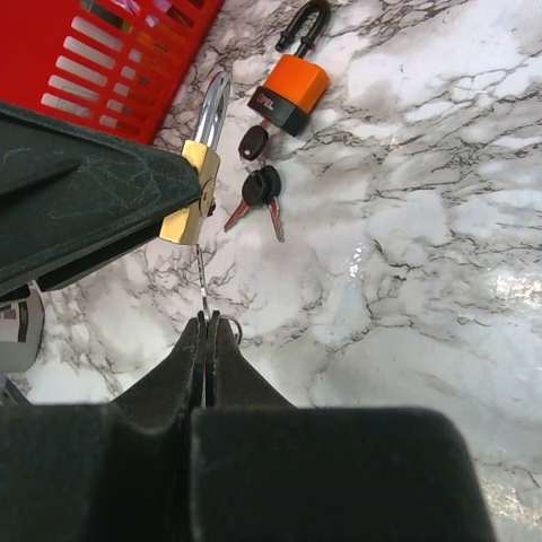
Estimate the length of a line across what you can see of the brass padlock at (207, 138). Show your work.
Real span ≈ 5.5 cm
Edge pixels: (180, 243), (225, 74)
Span in the image = √((225 − 180)² + (243 − 74)²) = 175 px
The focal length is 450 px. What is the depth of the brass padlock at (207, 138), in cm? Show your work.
Distance = focal length × real span / span in the image = 450 × 5.5 / 175 = 14.1 cm
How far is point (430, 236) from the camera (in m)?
0.219
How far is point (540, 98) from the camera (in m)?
0.194
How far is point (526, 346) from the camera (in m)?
0.183
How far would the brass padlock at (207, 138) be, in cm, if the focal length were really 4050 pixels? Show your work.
Distance = focal length × real span / span in the image = 4050 × 5.5 / 175 = 127.3 cm
